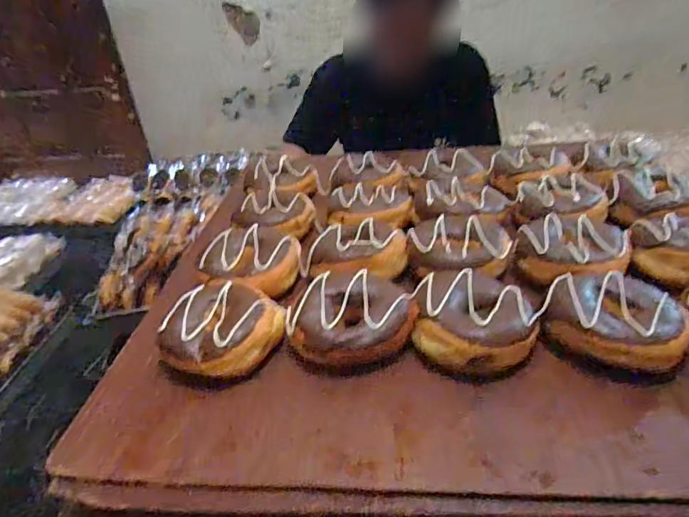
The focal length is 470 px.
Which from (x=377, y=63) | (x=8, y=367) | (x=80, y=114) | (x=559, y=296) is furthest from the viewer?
(x=80, y=114)

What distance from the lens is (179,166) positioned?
2.067m

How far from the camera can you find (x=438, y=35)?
102.0 cm

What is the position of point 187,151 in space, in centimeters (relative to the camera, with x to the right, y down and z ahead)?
(-75.7, -51.6, 226.0)

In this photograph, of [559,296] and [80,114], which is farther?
[80,114]

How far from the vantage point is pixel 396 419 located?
328mm

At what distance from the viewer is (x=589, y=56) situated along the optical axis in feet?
6.783

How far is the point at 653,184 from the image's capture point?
512mm

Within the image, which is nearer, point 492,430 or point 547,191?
point 492,430

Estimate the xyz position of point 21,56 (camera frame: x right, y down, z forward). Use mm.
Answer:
(-1464, -915, 2126)

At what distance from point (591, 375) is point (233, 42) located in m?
2.096

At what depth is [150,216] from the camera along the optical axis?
1.030m

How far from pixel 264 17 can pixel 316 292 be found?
1899 millimetres

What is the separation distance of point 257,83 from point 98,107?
2.541 ft

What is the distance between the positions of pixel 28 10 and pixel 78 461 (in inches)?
94.93

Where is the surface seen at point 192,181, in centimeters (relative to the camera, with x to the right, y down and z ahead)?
(-65.0, -33.0, 200.4)

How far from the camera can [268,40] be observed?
6.623 feet

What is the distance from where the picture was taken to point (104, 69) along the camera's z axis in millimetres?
2116

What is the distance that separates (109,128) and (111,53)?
13.81 inches

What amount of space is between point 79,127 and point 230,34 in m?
0.895

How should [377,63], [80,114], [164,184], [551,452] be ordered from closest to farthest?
[551,452], [377,63], [164,184], [80,114]

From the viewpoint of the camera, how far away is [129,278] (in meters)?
0.938

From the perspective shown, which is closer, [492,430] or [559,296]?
[492,430]
